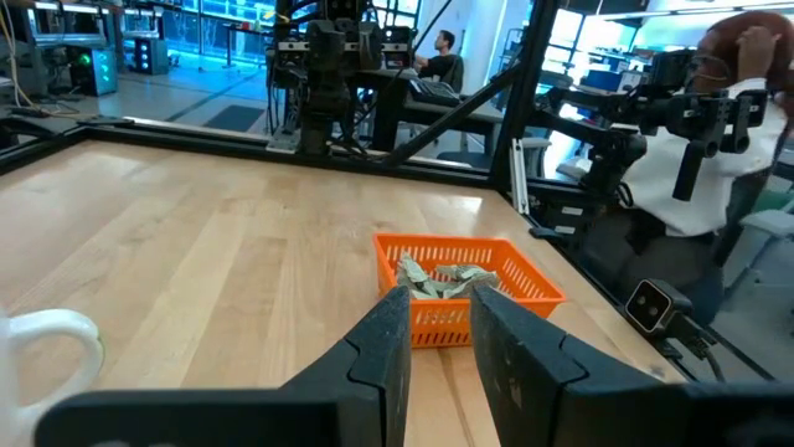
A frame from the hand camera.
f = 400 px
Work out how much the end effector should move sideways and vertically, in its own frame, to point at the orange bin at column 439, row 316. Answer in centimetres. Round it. Right 2 centimetres, then down 12 centimetres.
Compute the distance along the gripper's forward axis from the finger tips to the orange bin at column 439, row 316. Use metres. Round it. Approx. 0.18 metres.
